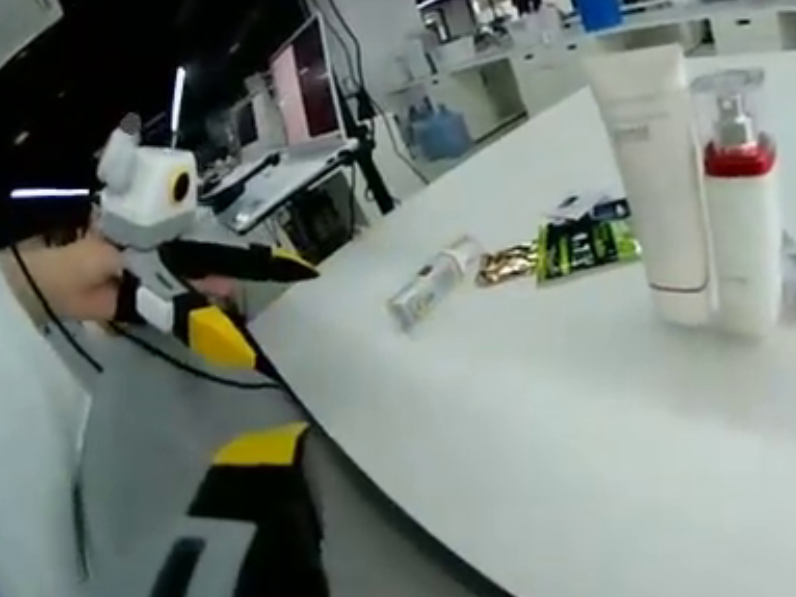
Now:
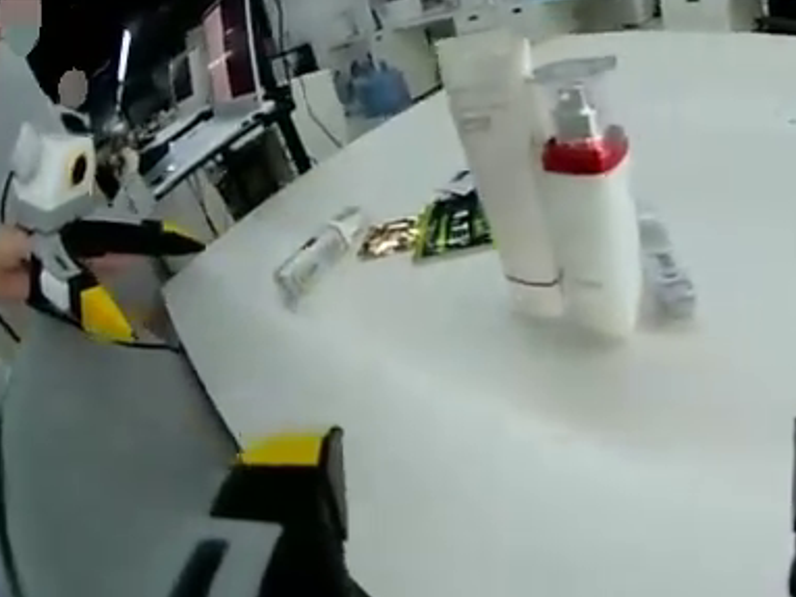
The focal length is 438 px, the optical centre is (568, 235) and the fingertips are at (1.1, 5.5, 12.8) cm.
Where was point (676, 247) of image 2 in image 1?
out of view
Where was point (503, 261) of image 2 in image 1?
[648, 270]
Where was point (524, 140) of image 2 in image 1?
[684, 147]
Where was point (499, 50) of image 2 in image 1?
[654, 63]
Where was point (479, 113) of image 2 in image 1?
[636, 123]
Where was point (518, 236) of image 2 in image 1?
[672, 242]
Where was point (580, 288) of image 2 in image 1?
[731, 288]
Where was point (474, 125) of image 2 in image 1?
[632, 135]
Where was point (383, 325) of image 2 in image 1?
[519, 345]
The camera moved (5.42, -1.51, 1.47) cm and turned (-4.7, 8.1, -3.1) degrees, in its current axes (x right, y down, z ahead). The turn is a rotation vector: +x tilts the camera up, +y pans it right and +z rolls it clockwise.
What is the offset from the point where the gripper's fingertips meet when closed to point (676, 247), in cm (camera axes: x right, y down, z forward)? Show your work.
Match in image 1: out of view, so can't triangulate
Depth ≈ 32.9 cm
Right of the camera ≈ 8.3 cm
Down from the camera ≈ 1.0 cm
From the fingertips = (right, down, depth) − fingertips = (8.3, 1.0, 32.9) − (1.1, 5.5, 12.8) = (7.2, -4.5, 20.1) cm
Between the fingers? no
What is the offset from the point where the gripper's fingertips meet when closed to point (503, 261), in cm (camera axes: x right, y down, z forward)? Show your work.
Match in image 1: (648, 270)
Lens distortion: small
Corrected for the turn = (648, 270) rotated by (4.7, -8.1, 3.1) degrees = (584, 236)
Disparity in x = 584 − 503 = 81 px
Pixels from centre = 584 − 568 = 16 px
Depth = (focal length × move right − pixels from centre × move ahead) / disparity = (438 × 5.42 − 16 × 1.47) / 81 = (2373.96 − 23.52) / 81 = 2350.44 / 81 = 29.0 cm
Right of the camera = (x − centre x) × depth / focal length = (503 − 568) × 29.0 / 438 = -4.3 cm
Down from the camera = (y − centre y) × depth / focal length = (261 − 235) × 29.0 / 438 = 1.7 cm
From the fingertips = (right, down, depth) − fingertips = (-4.3, 1.7, 29.0) − (1.1, 5.5, 12.8) = (-5.4, -3.8, 16.2) cm
Between the fingers? no
